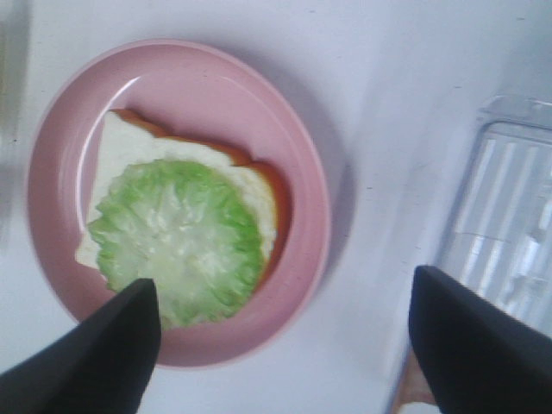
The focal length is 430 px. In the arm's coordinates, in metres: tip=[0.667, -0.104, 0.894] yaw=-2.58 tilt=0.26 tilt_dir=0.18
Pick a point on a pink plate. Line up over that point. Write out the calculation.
Pink plate: at (186, 86)
Where the gripper would land: (327, 185)
Gap right in the image ≈ -0.095 m
Gap up in the image ≈ 0.052 m
Image right, in the arm's axes = (cos(yaw), sin(yaw)) = (cos(-2.58), sin(-2.58)) = (-0.846, -0.533)
Image up, in the arm's axes = (-sin(yaw), cos(yaw)) = (0.533, -0.846)
Move = gap right × image right + gap up × image up = -0.095 × (-0.846, -0.533) + 0.052 × (0.533, -0.846) = (0.108, 0.007) m
Goal = tip + move = (0.667, -0.104) + (0.108, 0.007) = (0.775, -0.097) m
Length of the move = √(0.108² + 0.007²) = 0.108 m
Lined up before moving (within 0.02 m)? 0.108 ≥ 0.02, so no
